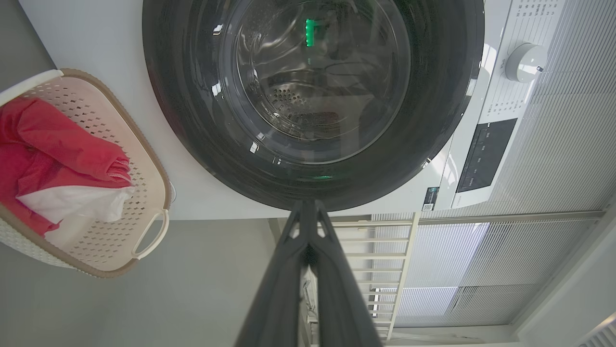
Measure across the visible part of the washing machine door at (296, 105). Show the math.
Physical size ≈ 46.0 cm
Edges: (160, 105), (466, 105)
Size in pixels = 466 - 160 = 306 px
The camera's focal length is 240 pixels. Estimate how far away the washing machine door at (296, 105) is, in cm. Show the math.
Distance from the camera = focal length × physical size / size in pixels = 240 × 46.0 / 306 = 36.1 cm
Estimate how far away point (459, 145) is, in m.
0.419
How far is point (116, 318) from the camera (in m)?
0.470
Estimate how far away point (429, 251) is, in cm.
146.2
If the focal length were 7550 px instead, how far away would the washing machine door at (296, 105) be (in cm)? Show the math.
Distance from the camera = focal length × physical size / size in pixels = 7550 × 46.0 / 306 = 1135.0 cm
